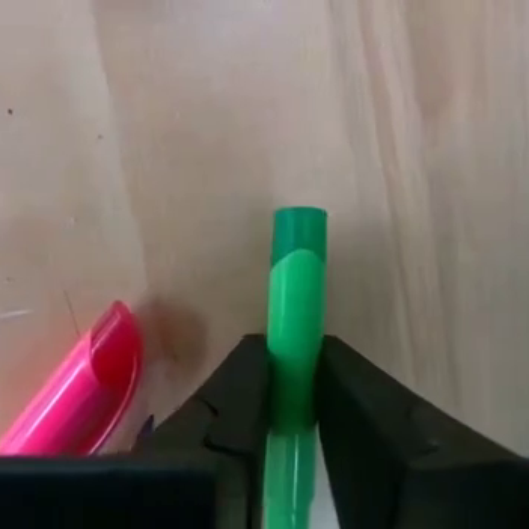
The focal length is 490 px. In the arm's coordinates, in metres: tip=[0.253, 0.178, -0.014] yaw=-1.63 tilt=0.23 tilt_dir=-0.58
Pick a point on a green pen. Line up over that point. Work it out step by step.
Green pen: pixel (296, 324)
Where the gripper would land: (299, 359)
Offset right in the image ~ -0.004 m
Offset up in the image ~ 0.012 m
Image right, in the arm's axes = (cos(yaw), sin(yaw)) = (cos(-1.63), sin(-1.63)) = (-0.059, -0.998)
Image up, in the arm's axes = (-sin(yaw), cos(yaw)) = (0.998, -0.059)
Move = offset right * image right + offset up * image up = -0.004 * (-0.059, -0.998) + 0.012 * (0.998, -0.059) = (0.012, 0.003) m
Target = tip + move = (0.253, 0.178) + (0.012, 0.003) = (0.265, 0.181) m
Distance to move = sqrt(0.012**2 + 0.003**2) = 0.012 m
Lined up to begin with (within 0.02 m)? 0.012 < 0.02, so yes
